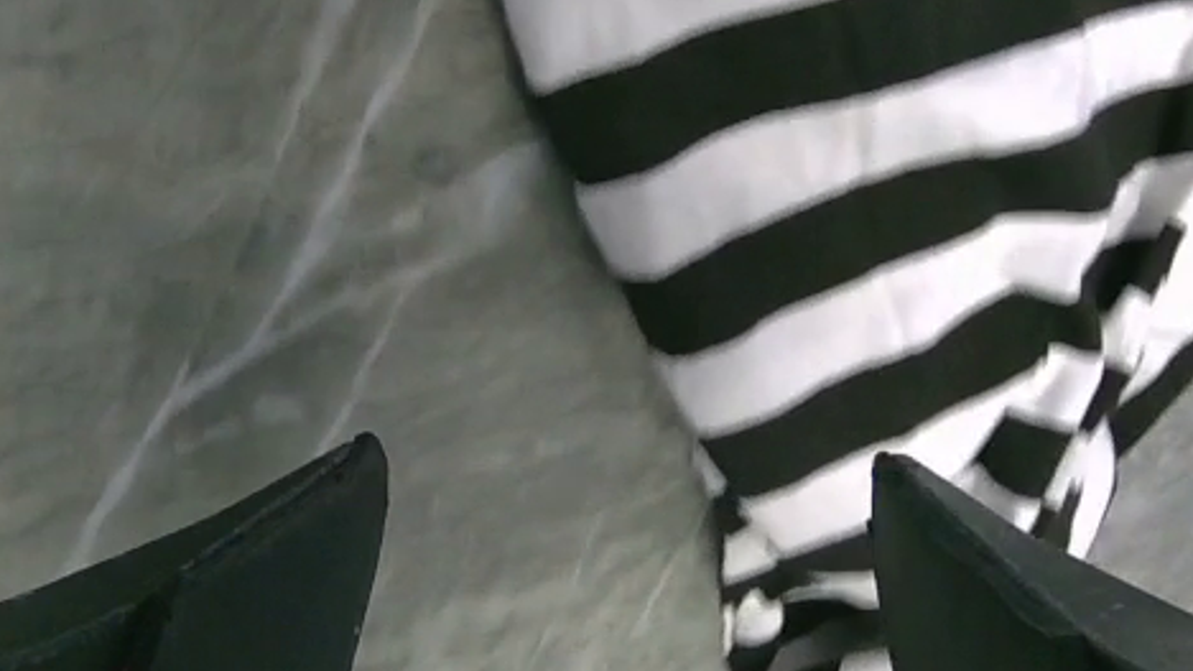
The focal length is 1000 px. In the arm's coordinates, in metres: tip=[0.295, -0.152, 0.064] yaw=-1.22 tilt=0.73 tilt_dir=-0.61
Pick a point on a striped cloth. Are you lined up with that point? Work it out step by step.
Striped cloth: at (954, 57)
Where the gripper would land if lowered straight down: (461, 331)
Offset right in the image ~ 0.092 m
Offset up in the image ~ 0.046 m
Image right, in the arm's axes = (cos(yaw), sin(yaw)) = (cos(-1.22), sin(-1.22)) = (0.344, -0.939)
Image up, in the arm's axes = (-sin(yaw), cos(yaw)) = (0.939, 0.344)
Move = offset right * image right + offset up * image up = 0.092 * (0.344, -0.939) + 0.046 * (0.939, 0.344) = (0.075, -0.071) m
New position = tip + move = (0.295, -0.152) + (0.075, -0.071) = (0.370, -0.223) m
Distance to move = sqrt(0.075**2 + (-0.071)**2) = 0.103 m
Lined up (within 0.02 m)? 0.103 >= 0.02, so no
